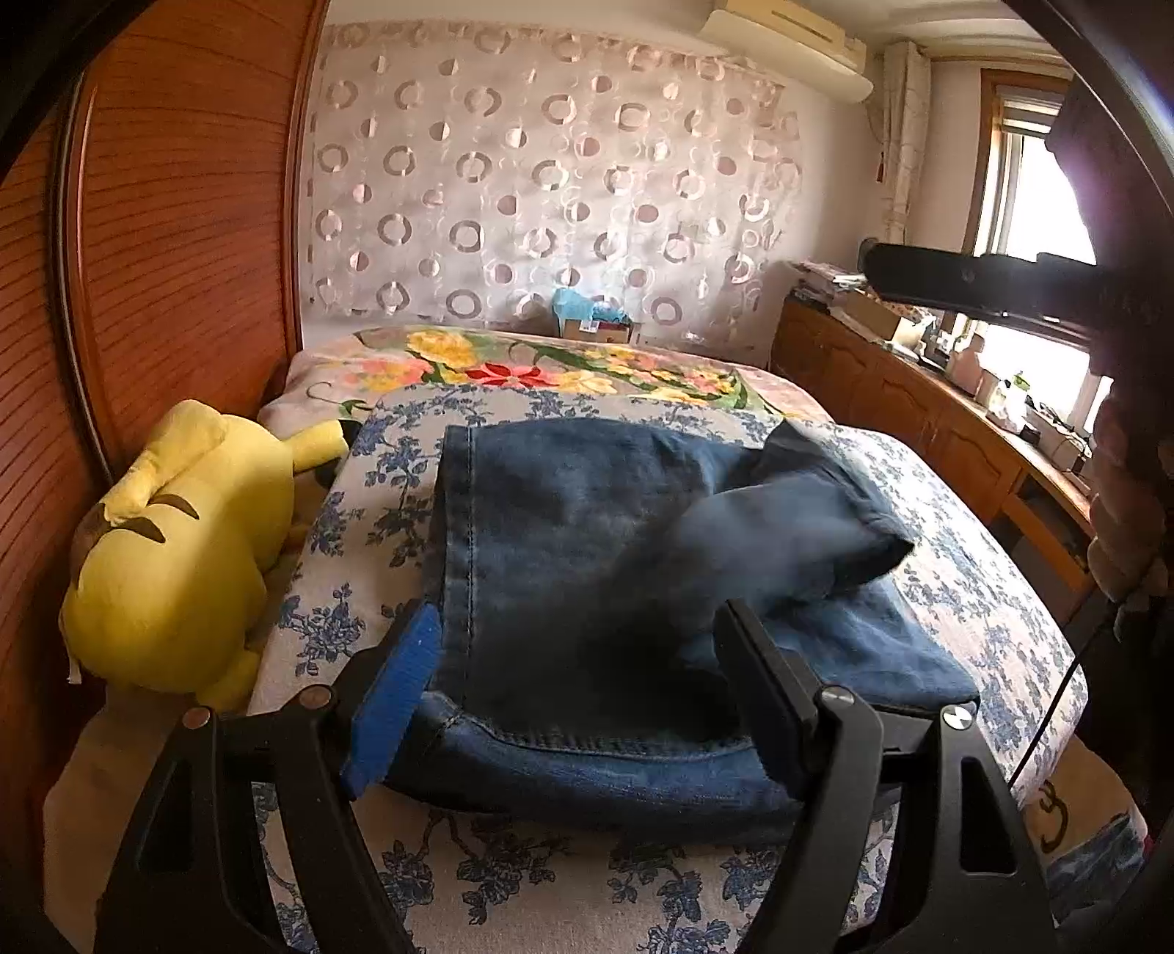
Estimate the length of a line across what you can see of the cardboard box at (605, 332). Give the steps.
True size ≈ 28.4 cm
Opposite edges: (562, 329), (631, 334)
Size in pixels = √((631 - 562)² + (334 - 329)²) = 69 px
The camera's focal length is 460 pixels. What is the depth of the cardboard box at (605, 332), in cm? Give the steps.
Depth = focal length × true size / size in pixels = 460 × 28.4 / 69 = 189.3 cm
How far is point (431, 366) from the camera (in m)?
1.036
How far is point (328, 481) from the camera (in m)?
0.568
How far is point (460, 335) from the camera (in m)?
1.214
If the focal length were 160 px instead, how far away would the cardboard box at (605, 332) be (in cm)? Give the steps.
Depth = focal length × true size / size in pixels = 160 × 28.4 / 69 = 65.9 cm
